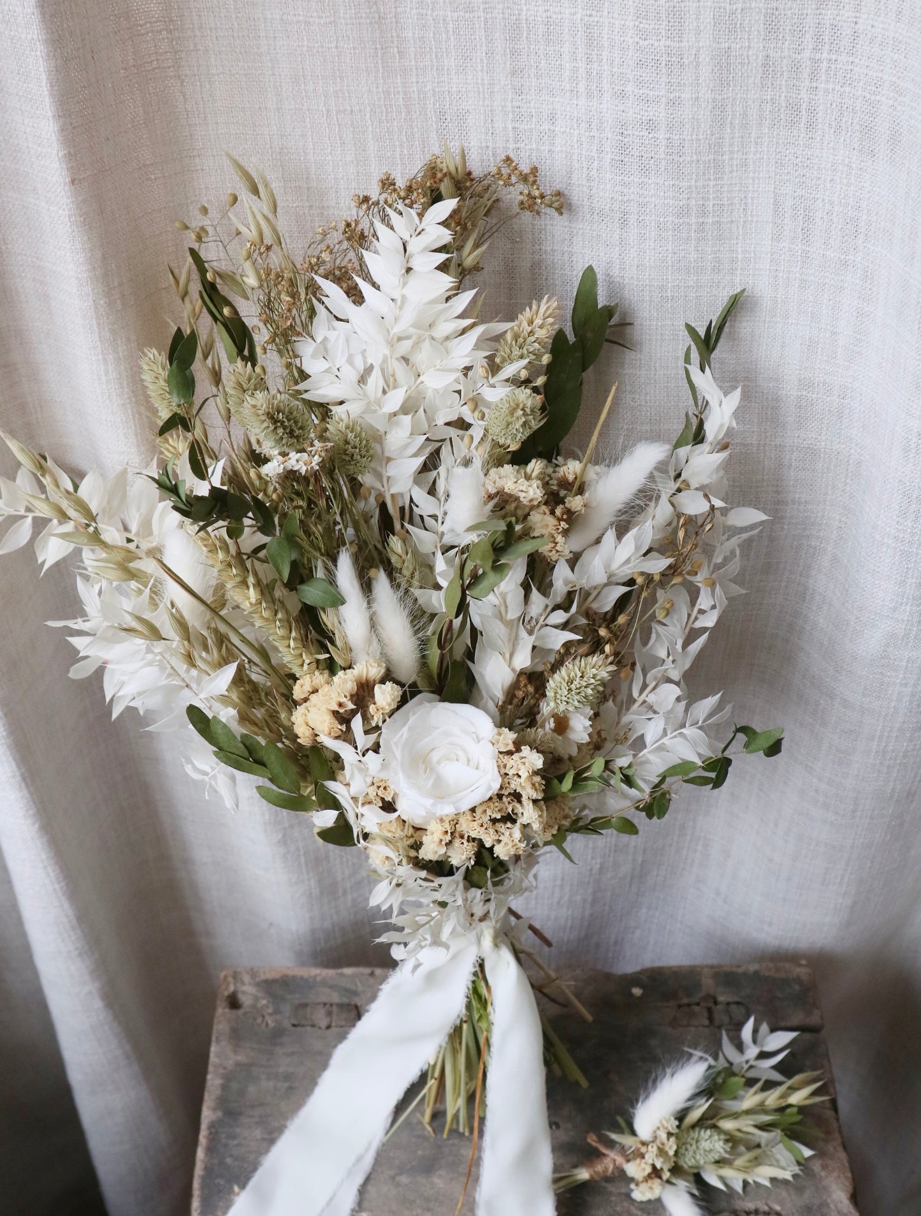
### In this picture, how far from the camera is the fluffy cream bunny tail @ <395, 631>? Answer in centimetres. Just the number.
66

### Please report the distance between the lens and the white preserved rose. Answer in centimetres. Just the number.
65

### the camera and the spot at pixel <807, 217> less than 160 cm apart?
Yes

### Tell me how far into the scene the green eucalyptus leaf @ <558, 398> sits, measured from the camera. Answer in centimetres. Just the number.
72

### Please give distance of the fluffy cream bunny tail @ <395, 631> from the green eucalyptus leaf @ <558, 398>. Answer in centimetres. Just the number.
15

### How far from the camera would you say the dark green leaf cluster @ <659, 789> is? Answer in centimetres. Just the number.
71

